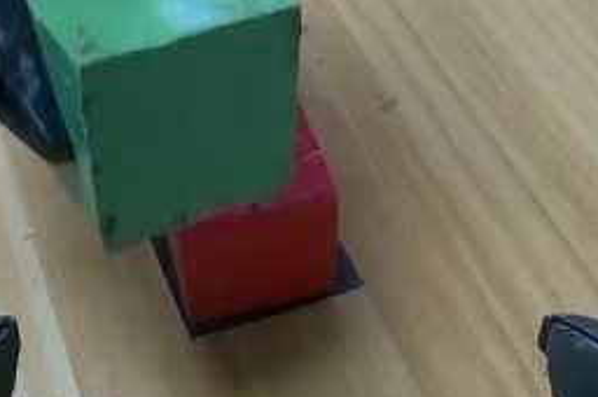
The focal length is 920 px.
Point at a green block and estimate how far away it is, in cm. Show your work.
Position in the image: (167, 33)
Edges: (59, 103), (298, 46)
Span in pixels = √((298 - 59)² + (103 - 46)²) = 246 px
True span ≈ 4.2 cm
Distance = focal length · true span / span in pixels = 920 · 4.2 / 246 = 15.7 cm
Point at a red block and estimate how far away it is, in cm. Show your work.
Position in the image: (267, 255)
Edges: (170, 243), (336, 195)
Span in pixels = √((336 - 170)² + (243 - 195)²) = 173 px
True span ≈ 4.1 cm
Distance = focal length · true span / span in pixels = 920 · 4.1 / 173 = 21.8 cm
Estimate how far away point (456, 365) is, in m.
0.232
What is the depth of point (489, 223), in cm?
25.6
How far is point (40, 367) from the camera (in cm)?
23.8
